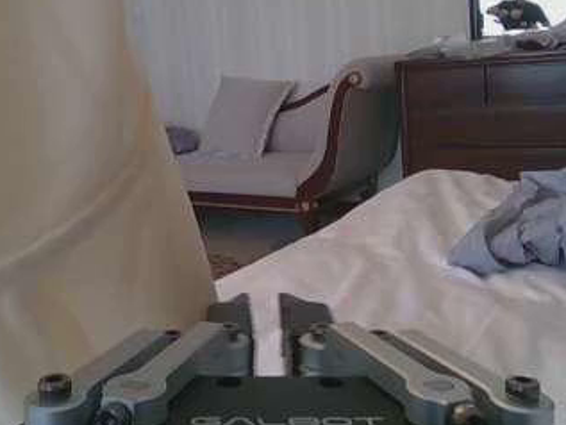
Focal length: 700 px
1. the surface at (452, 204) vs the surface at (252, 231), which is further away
surface at (252, 231)
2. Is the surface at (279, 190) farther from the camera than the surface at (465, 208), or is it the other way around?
surface at (279, 190)
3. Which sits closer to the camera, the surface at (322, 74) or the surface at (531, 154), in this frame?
surface at (531, 154)
